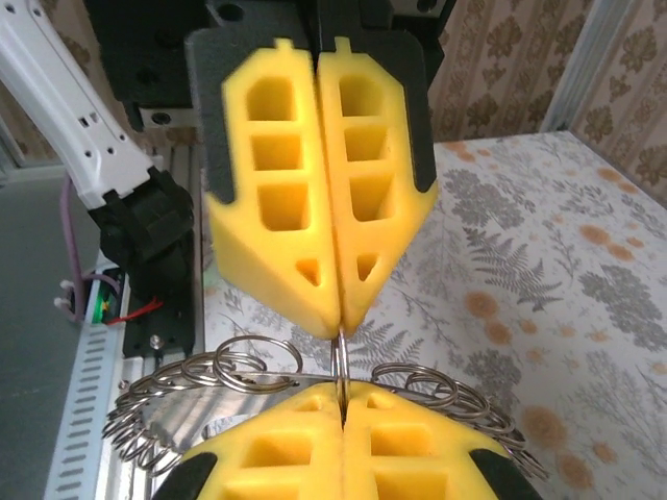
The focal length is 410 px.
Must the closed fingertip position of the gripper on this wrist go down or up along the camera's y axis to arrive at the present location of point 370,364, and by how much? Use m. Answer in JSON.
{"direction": "down", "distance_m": 0.085}

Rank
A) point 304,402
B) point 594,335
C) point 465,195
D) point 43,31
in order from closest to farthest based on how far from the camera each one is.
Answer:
point 304,402 → point 43,31 → point 594,335 → point 465,195

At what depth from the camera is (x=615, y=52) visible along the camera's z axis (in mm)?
723

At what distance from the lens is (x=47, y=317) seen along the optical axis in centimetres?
45.3

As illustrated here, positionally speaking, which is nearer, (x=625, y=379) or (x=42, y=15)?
(x=42, y=15)

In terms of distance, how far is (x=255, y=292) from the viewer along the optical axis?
94 millimetres

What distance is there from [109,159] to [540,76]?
2.564 ft

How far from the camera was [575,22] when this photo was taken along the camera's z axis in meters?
0.724

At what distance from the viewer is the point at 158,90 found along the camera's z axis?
0.395ft

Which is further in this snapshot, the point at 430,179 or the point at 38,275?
the point at 38,275

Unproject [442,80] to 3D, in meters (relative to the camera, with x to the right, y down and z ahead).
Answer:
(0.195, -0.311, 0.745)

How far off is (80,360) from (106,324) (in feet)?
0.148

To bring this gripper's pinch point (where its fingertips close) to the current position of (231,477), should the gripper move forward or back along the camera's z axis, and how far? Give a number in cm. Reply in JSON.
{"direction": "back", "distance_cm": 3.6}

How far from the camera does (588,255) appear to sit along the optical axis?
0.553 meters

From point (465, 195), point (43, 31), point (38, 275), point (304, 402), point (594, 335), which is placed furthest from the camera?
point (465, 195)

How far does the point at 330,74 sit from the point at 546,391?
1.408ft

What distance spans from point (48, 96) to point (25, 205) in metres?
0.339

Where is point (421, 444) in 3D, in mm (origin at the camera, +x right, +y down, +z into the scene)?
(15, 35, 72)

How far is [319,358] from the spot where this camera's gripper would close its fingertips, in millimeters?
347

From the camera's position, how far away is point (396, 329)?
46.0cm

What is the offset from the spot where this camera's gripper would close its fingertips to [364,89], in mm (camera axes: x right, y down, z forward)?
(5, -74, 3)

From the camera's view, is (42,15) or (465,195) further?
(465,195)

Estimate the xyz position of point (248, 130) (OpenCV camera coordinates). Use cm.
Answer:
(-1.8, -2.5, 8.4)

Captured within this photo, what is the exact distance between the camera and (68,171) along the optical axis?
1.195ft

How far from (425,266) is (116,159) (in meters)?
0.370

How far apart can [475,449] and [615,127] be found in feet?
2.903

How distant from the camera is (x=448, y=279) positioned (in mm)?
515
